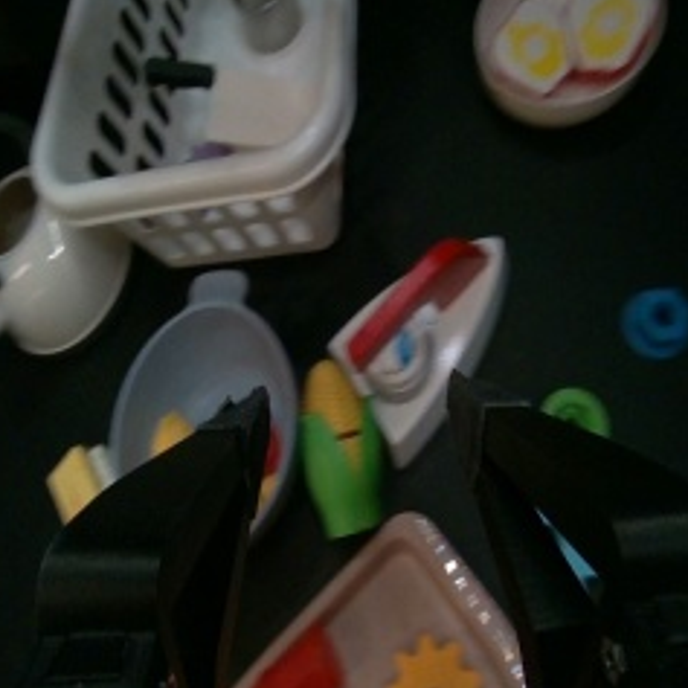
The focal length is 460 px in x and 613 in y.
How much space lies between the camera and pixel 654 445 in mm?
243

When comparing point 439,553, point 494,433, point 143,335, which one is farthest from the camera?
point 143,335

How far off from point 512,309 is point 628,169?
3.87 inches

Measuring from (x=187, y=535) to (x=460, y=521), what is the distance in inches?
8.39

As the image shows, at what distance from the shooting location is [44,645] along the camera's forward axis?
69 millimetres

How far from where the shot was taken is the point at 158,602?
0.07 metres

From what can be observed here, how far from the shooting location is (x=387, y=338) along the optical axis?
269 mm

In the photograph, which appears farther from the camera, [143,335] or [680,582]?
[143,335]

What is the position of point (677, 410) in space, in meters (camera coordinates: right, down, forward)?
(0.178, 0.027, 0.244)

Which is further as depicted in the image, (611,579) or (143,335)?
(143,335)

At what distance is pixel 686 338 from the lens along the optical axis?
9.91 inches

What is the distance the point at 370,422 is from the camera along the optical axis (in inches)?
10.79

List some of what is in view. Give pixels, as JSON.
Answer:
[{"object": "white basket", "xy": [213, 108]}, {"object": "bluish-rimmed bowl", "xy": [195, 370]}]

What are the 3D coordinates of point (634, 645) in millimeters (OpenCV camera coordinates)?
(43, 34, 68)

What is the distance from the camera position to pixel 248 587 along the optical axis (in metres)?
0.29

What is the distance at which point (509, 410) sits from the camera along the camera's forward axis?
113 millimetres

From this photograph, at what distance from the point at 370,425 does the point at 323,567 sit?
74 mm

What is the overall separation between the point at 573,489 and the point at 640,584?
0.01 m
